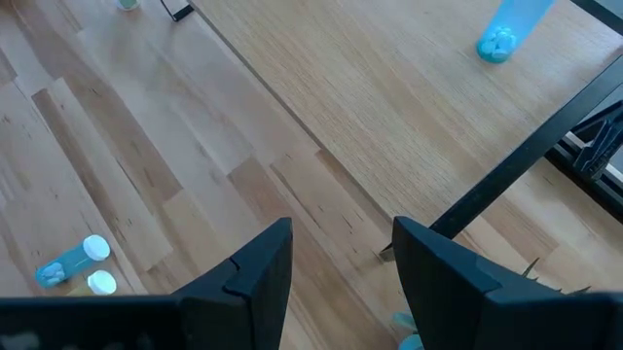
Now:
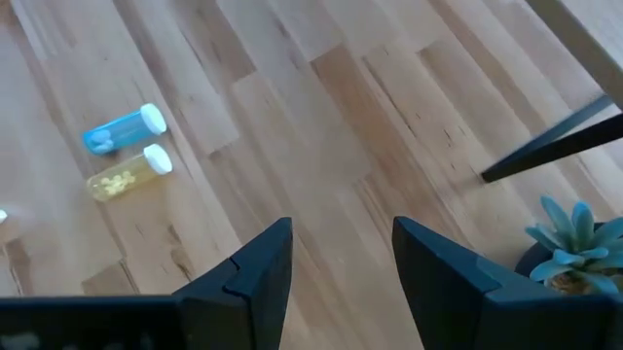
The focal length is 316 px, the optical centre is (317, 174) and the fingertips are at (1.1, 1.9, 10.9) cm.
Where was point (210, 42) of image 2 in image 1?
[143, 169]
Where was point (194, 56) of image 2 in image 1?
[130, 184]
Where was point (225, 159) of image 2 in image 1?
[161, 272]
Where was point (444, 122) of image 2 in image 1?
[345, 213]
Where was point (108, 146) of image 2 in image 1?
[59, 277]
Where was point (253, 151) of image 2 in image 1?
[184, 259]
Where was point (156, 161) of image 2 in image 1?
[98, 288]
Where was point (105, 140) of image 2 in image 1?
[56, 272]
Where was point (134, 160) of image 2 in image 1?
[84, 286]
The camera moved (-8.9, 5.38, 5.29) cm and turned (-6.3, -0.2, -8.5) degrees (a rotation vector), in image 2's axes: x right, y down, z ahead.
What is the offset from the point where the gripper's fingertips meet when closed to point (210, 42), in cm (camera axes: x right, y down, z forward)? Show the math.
Same point in image 1: (143, 169)
Lens distortion: small
Corrected for the turn = (143, 169) rotated by (6.3, 0.2, 8.5) degrees = (148, 108)
Parallax in y = 108 - 42 = 66 px
Pixels from centre = 108 - 174 = -66 px
Depth = (focal length * move down - pixels from centre * move ahead) / parallax = (316 * 5.38 - (-66) * 5.29) / 66 = (1700.08 - (-349.14)) / 66 = 2049.22 / 66 = 31.0 cm
Right of the camera ≈ -10.6 cm
Down from the camera ≈ -13.2 cm
Offset = (right, down, depth) - fingertips = (-10.6, -13.2, 31.0) - (1.1, 1.9, 10.9) = (-11.7, -15.1, 20.1) cm
Is that point where the fingertips would close? no
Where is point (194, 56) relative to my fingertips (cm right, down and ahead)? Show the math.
Same point in image 1: (130, 184)
Lens distortion: small
Corrected for the turn = (130, 184) rotated by (6.3, 0.2, 8.5) degrees = (133, 121)
Parallax in y = 121 - 56 = 65 px
Pixels from centre = 121 - 174 = -53 px
Depth = (focal length * move down - pixels from centre * move ahead) / parallax = (316 * 5.38 - (-53) * 5.29) / 65 = (1700.08 - (-280.37)) / 65 = 1980.45 / 65 = 30.5 cm
Right of the camera ≈ -12.0 cm
Down from the camera ≈ -11.5 cm
Offset = (right, down, depth) - fingertips = (-12.0, -11.5, 30.5) - (1.1, 1.9, 10.9) = (-13.1, -13.4, 19.6) cm
Is that point where the fingertips would close? no
